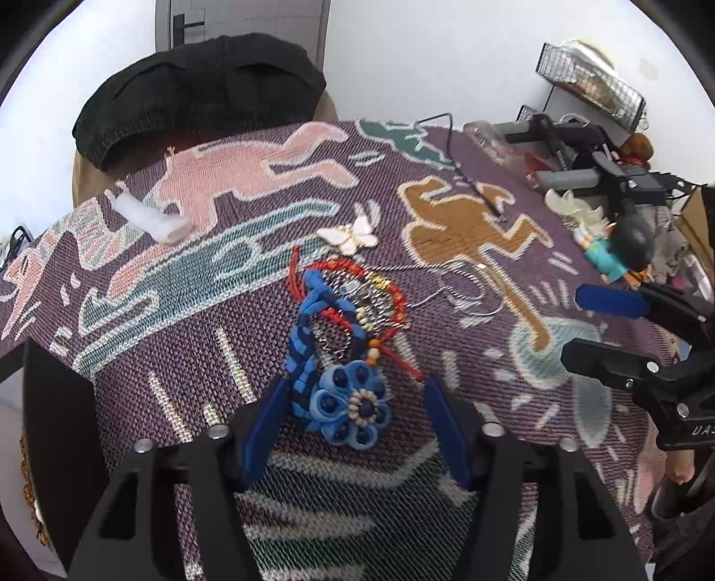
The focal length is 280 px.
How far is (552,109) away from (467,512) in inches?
34.26

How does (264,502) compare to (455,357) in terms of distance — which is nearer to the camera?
(264,502)

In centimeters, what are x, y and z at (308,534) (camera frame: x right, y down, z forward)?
(-2.2, 9.9, 8.7)

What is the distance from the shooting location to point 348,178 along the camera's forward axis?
23.9 centimetres

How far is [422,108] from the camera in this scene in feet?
2.700

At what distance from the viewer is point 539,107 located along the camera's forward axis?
19.02 inches

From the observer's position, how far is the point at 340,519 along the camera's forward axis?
0.093 metres

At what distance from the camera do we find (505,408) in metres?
0.132

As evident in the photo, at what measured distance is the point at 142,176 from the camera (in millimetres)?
193

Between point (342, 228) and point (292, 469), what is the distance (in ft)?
0.499

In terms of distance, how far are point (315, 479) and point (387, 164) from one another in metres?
0.281

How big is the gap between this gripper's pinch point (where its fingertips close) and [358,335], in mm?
21

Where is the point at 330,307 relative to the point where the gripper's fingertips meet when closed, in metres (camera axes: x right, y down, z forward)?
(-0.014, -0.034, 0.016)

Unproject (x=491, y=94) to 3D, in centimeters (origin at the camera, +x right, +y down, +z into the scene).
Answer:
(41.1, -65.4, 58.1)

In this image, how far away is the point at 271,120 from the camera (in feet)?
1.194

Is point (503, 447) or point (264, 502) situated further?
point (264, 502)

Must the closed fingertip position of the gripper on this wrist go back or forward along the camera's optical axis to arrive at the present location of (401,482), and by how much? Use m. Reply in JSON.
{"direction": "back", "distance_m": 0.024}

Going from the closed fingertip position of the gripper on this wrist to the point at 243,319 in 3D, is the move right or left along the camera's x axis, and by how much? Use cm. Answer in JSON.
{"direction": "left", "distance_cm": 6.4}

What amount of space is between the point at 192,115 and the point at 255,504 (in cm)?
51.2

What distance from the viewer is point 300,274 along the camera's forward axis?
0.548 ft

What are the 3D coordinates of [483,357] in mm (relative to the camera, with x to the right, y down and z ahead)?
(75, 31, 149)

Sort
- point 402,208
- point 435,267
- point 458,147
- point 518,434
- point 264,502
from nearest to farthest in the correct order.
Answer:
point 264,502, point 518,434, point 435,267, point 402,208, point 458,147

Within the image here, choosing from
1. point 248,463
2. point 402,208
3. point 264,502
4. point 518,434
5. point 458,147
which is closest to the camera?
point 248,463

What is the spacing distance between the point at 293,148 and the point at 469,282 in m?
0.222

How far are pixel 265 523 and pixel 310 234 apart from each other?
0.177m

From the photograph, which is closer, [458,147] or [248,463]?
[248,463]

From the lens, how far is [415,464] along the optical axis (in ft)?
0.368
